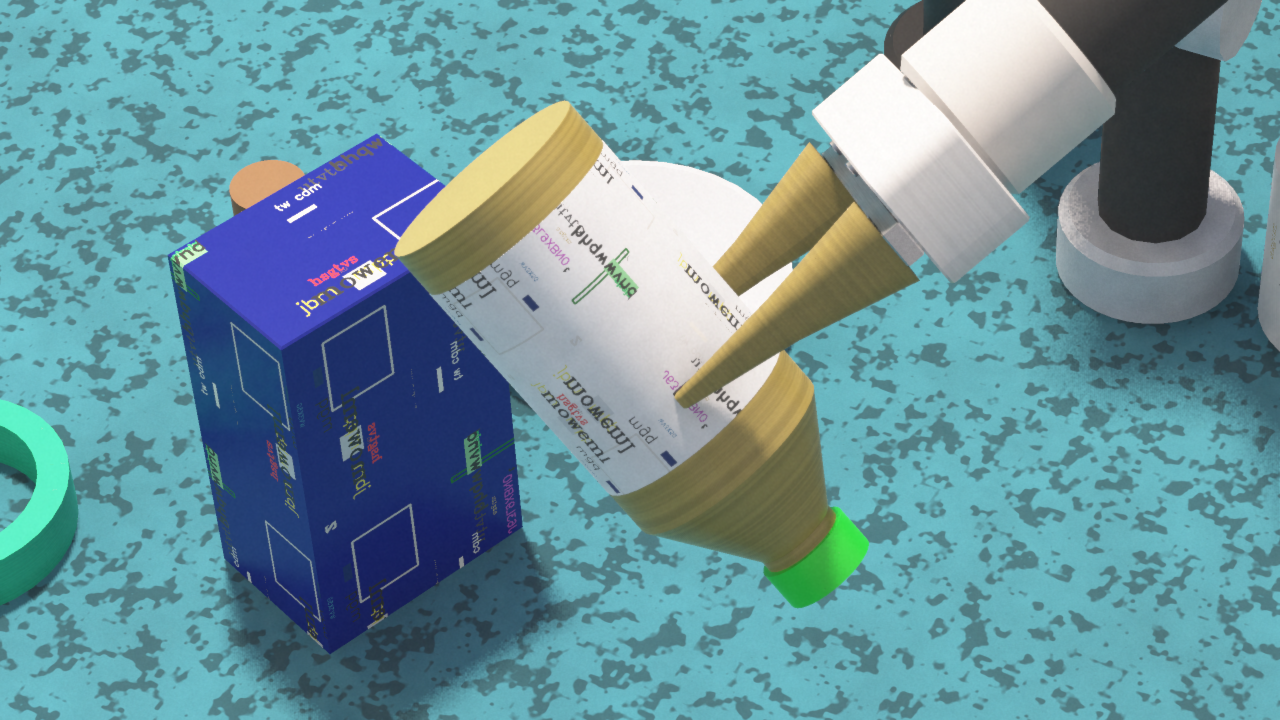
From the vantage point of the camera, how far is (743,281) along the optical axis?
1.050 m

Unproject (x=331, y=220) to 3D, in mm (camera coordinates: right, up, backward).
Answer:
(-114, 51, -1284)

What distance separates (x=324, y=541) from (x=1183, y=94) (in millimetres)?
388

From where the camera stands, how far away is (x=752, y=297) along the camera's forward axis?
4.820 ft

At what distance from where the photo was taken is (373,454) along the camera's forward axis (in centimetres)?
130.5

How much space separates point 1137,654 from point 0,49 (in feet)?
2.059

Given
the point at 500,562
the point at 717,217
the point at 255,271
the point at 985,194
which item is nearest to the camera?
the point at 985,194

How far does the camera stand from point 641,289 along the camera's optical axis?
98.2 cm

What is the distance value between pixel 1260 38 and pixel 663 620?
441 millimetres

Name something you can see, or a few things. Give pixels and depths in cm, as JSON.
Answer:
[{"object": "bottle", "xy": [623, 346], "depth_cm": 98.2}]

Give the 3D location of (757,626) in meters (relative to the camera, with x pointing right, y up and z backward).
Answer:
(0.046, -0.104, -1.355)

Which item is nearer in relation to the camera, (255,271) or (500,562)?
(255,271)

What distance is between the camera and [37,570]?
138.3cm

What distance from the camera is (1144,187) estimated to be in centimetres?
143.0

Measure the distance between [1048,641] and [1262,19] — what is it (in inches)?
15.58

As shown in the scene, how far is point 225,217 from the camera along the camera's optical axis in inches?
60.59

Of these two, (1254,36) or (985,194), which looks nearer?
(985,194)

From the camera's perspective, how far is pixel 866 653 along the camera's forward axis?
4.405ft
